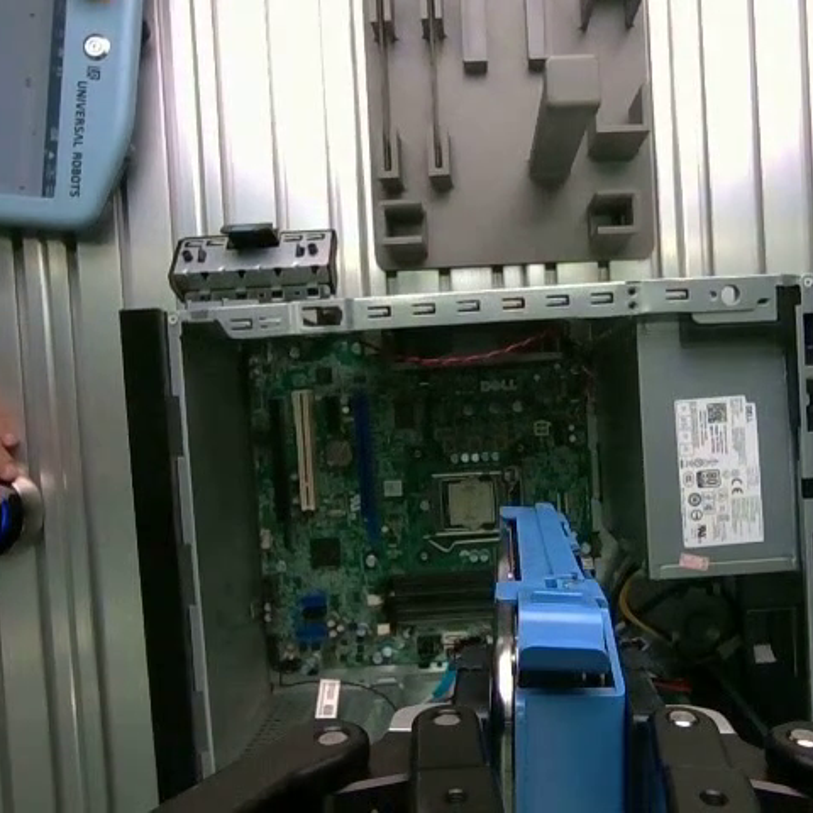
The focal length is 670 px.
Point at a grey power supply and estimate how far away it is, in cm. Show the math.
Location: (715, 456)
Edges: (705, 324), (717, 574)
Apparent span = √((717 - 705)² + (574 - 324)²) = 250 px
Actual span ≈ 13.1 cm
Distance from the camera = focal length · actual span / apparent span = 670 · 13.1 / 250 = 35.1 cm
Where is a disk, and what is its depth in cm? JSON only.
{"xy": [554, 661], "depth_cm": 13.2}
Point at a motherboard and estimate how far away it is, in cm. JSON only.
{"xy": [436, 492], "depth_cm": 48.4}
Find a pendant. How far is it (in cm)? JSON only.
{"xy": [39, 102], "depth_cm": 46.1}
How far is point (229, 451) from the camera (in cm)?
42.6
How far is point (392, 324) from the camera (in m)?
0.33
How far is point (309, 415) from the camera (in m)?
0.48
